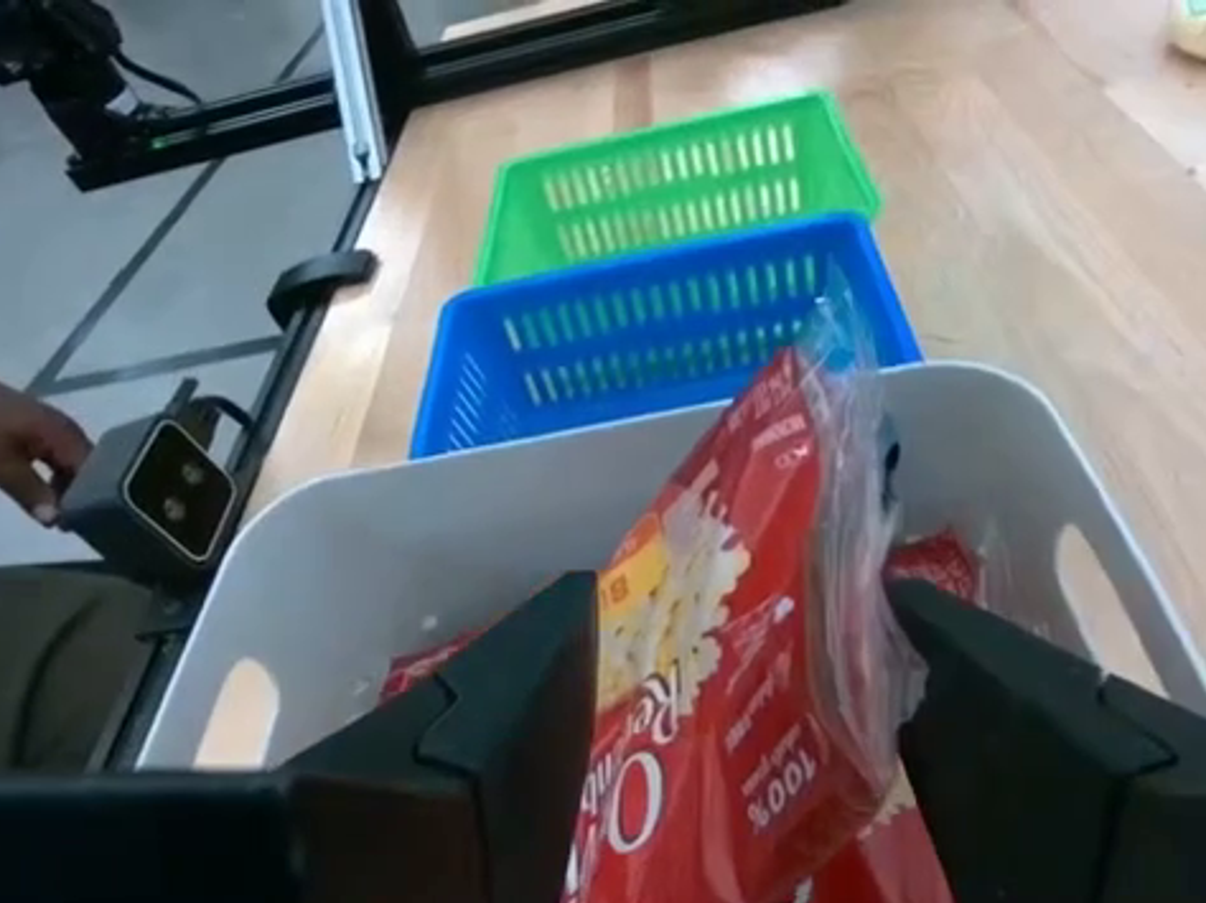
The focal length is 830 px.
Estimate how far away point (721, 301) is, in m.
0.307
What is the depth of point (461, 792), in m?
0.055
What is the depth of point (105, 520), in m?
0.279
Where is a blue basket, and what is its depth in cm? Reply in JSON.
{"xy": [632, 334], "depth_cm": 31.5}
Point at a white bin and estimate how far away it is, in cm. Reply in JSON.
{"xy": [400, 550], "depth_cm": 22.6}
